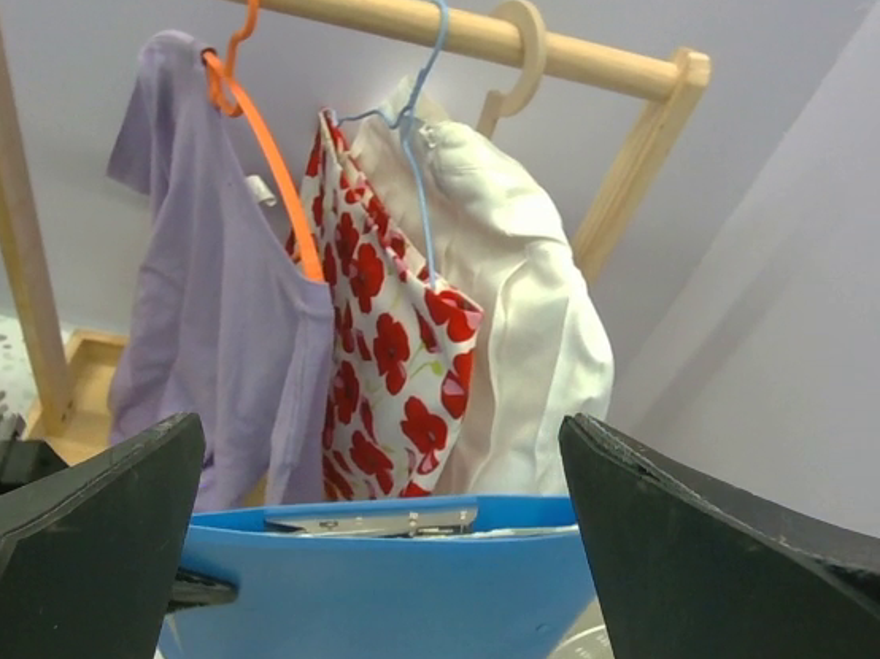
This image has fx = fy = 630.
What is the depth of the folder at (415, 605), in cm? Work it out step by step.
Actual span ≈ 18.8 cm
Edges: (218, 605), (585, 605)
Span in pixels = 585 - 218 = 367 px
Depth = focal length · actual span / span in pixels = 630 · 18.8 / 367 = 32.3 cm
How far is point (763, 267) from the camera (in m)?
0.58
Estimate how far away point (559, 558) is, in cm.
29.2
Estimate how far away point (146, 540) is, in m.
0.11
